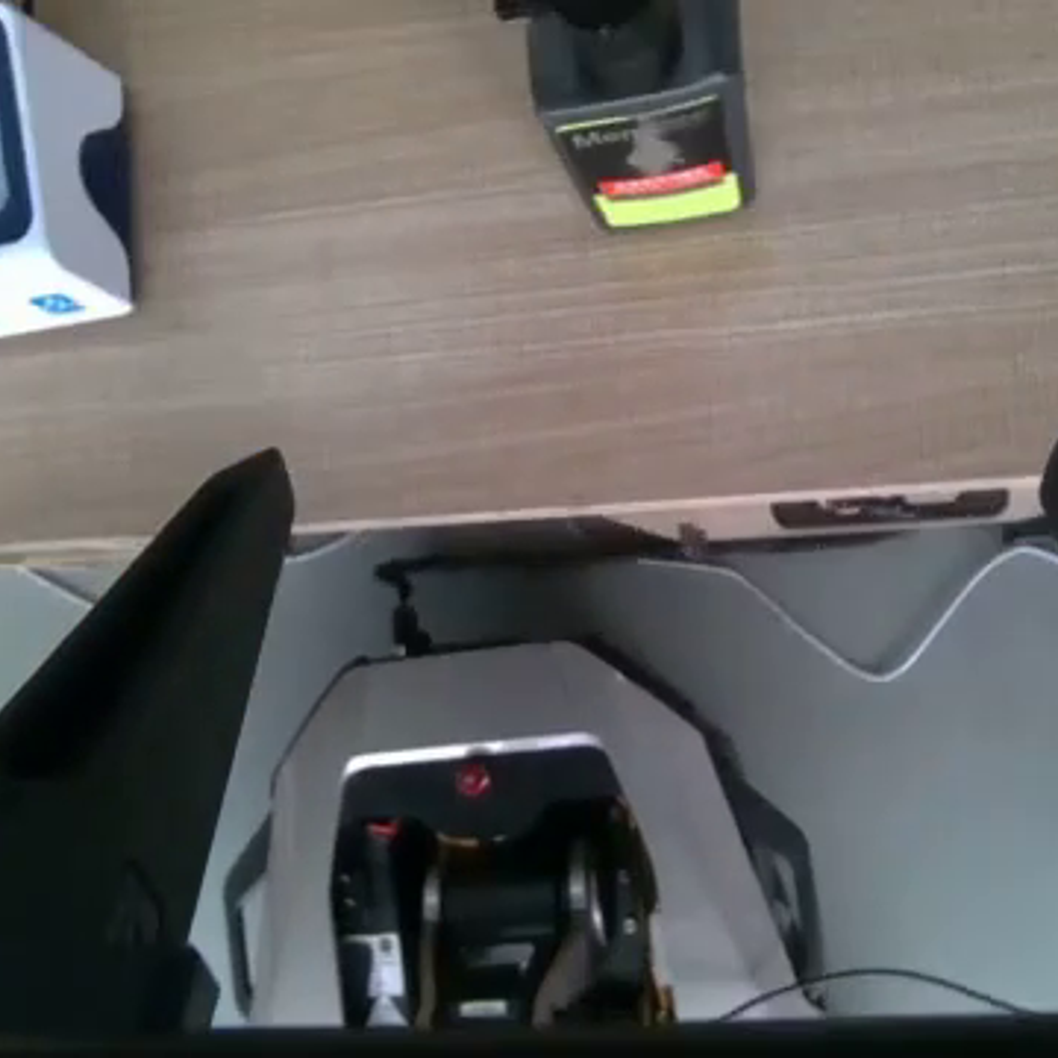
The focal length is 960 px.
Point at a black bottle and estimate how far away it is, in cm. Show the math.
Pixel: (645, 104)
Opposite edges: (540, 117), (745, 99)
Size in the image = sqrt((745 - 540)^2 + (117 - 99)^2) = 206 px
Real size ≈ 6.5 cm
Depth = focal length * real size / size in the image = 960 * 6.5 / 206 = 30.3 cm
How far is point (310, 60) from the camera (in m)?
0.42
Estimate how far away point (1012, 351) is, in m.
0.36
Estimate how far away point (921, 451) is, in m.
0.36
